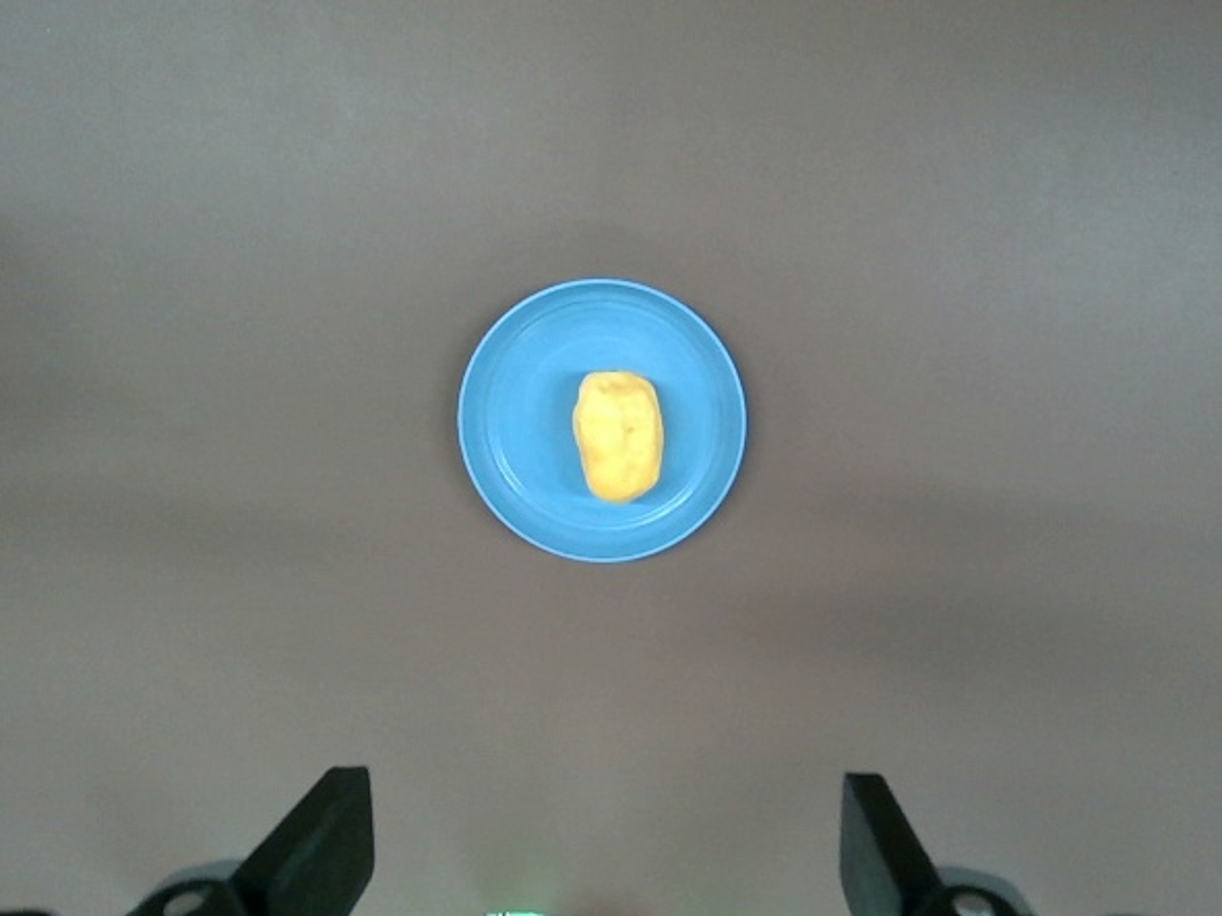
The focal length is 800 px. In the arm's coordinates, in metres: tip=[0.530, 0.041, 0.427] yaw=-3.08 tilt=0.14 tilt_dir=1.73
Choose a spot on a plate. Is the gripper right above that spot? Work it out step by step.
Plate: at (507, 426)
Where the gripper would land: (636, 444)
Offset right in the picture ≈ -0.092 m
Offset up in the picture ≈ 0.007 m
Picture right, in the arm's axes = (cos(yaw), sin(yaw)) = (cos(-3.08), sin(-3.08)) = (-0.998, -0.062)
Picture up, in the arm's axes = (-sin(yaw), cos(yaw)) = (0.062, -0.998)
Move = offset right × picture right + offset up × picture up = -0.092 × (-0.998, -0.062) + 0.007 × (0.062, -0.998) = (0.092, -0.001) m
New position = tip + move = (0.530, 0.041) + (0.092, -0.001) = (0.622, 0.040) m
Length of the move = √(0.092² + (-0.001)²) = 0.092 m
Lined up (within 0.02 m)? 0.092 ≥ 0.02, so no
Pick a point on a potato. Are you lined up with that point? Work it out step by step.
Potato: at (619, 435)
Where the gripper would land: (636, 444)
Offset right in the picture ≈ -0.012 m
Offset up in the picture ≈ 0.007 m
Picture right, in the arm's axes = (cos(yaw), sin(yaw)) = (cos(-3.08), sin(-3.08)) = (-0.998, -0.062)
Picture up, in the arm's axes = (-sin(yaw), cos(yaw)) = (0.062, -0.998)
Move = offset right × picture right + offset up × picture up = -0.012 × (-0.998, -0.062) + 0.007 × (0.062, -0.998) = (0.012, -0.006) m
New position = tip + move = (0.530, 0.041) + (0.012, -0.006) = (0.542, 0.035) m
Length of the move = √(0.012² + (-0.006)²) = 0.013 m
Lined up (within 0.02 m)? 0.013 < 0.02, so yes
